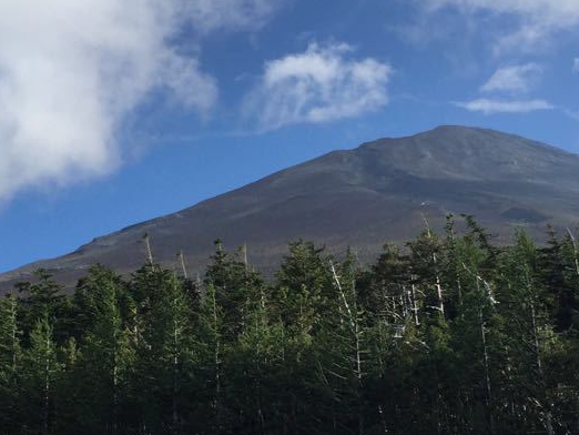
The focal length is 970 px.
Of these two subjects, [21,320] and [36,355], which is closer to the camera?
[36,355]

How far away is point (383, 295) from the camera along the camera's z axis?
2147 inches

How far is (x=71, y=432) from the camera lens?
134 ft

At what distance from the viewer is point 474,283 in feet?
130

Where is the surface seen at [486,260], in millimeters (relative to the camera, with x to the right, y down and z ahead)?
(10911, 2435, 54280)

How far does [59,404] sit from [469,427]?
17578 mm

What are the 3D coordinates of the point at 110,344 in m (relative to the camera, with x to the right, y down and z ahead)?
(-7.71, 5.48, 41.28)

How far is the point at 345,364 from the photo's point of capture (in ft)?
124

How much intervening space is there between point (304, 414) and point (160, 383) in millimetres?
6104

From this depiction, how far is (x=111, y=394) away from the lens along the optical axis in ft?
133

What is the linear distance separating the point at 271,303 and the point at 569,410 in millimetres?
19127

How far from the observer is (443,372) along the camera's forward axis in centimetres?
3735

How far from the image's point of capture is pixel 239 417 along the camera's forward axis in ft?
128

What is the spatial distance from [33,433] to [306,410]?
12.7 meters

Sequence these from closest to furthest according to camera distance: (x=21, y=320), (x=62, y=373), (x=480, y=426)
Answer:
(x=480, y=426) < (x=62, y=373) < (x=21, y=320)

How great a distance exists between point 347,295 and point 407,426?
10.0 metres

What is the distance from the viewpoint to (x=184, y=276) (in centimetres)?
6845

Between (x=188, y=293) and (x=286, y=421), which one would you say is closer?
(x=286, y=421)

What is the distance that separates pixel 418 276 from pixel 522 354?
2016cm

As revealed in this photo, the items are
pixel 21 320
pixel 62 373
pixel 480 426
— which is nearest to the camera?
pixel 480 426

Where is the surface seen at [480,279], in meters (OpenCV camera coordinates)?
(7.98, 2.62, 40.78)

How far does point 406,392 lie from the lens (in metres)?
37.7
